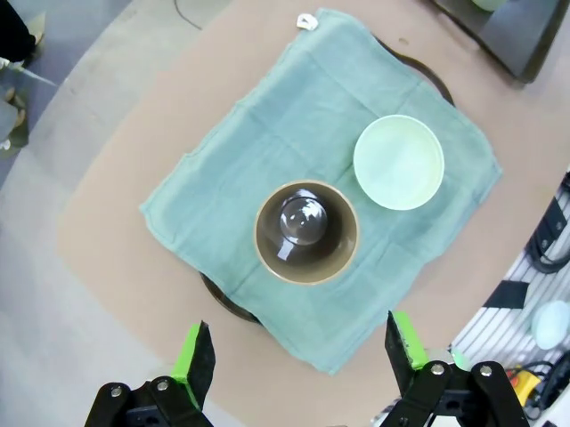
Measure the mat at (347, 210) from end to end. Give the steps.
Actual size ≈ 32.9 cm
Opposite edges: (232, 108), (418, 273)
Apparent size = √((418 − 232)² + (273 − 108)²) = 249 px
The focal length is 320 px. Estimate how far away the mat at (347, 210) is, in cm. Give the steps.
Distance from the camera = focal length × actual size ÷ apparent size = 320 × 32.9 ÷ 249 = 42.3 cm
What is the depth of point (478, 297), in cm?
42.0
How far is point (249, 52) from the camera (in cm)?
41.6
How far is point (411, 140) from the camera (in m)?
0.360
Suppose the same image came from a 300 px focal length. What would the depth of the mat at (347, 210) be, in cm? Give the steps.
Distance from the camera = focal length × actual size ÷ apparent size = 300 × 32.9 ÷ 249 = 39.6 cm
